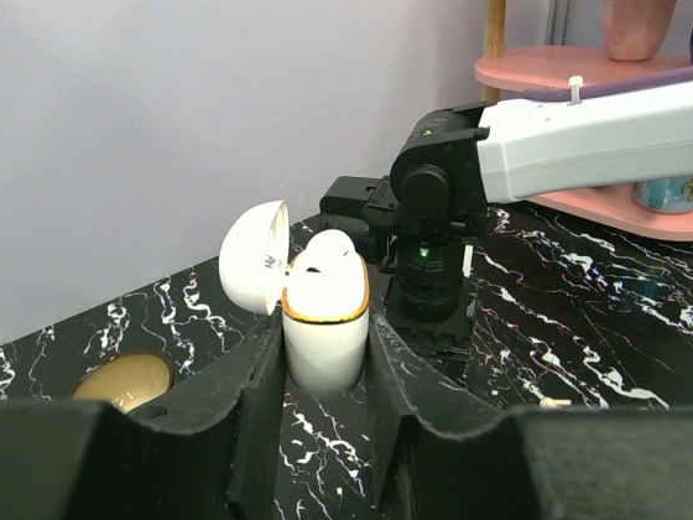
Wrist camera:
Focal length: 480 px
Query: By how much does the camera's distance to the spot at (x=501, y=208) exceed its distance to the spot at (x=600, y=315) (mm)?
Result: 207 mm
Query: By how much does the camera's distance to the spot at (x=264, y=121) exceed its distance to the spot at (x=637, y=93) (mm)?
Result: 419 mm
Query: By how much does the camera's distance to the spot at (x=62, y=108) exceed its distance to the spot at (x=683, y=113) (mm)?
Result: 290 mm
